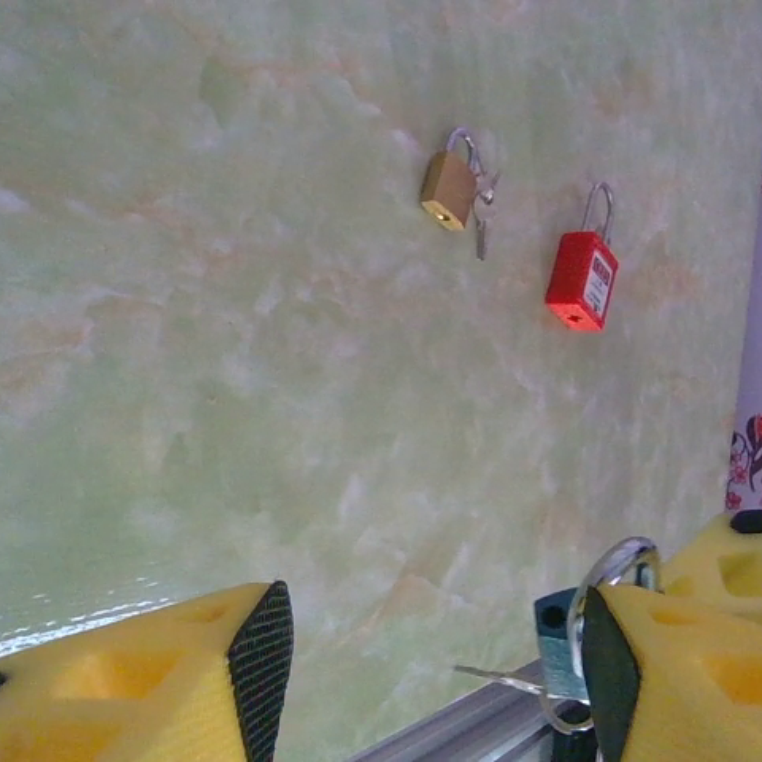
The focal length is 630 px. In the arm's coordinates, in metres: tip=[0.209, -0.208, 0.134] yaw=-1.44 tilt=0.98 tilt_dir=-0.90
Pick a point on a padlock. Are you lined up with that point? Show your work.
Padlock: at (561, 635)
Going straight down, the gripper lands at: (94, 466)
Gap right in the picture ≈ 0.030 m
Gap up in the picture ≈ -0.019 m
Picture right, in the arm's axes = (cos(yaw), sin(yaw)) = (cos(-1.44), sin(-1.44)) = (0.130, -0.991)
Picture up, in the arm's axes = (-sin(yaw), cos(yaw)) = (0.991, 0.130)
Move = gap right * picture right + gap up * picture up = 0.030 * (0.130, -0.991) + (-0.019) * (0.991, 0.130) = (-0.015, -0.032) m
New position = tip + move = (0.209, -0.208) + (-0.015, -0.032) = (0.194, -0.240) m
Length of the move = sqrt((-0.015)^2 + (-0.032)^2) = 0.035 m
Lined up (within 0.02 m)? 0.035 >= 0.02, so no
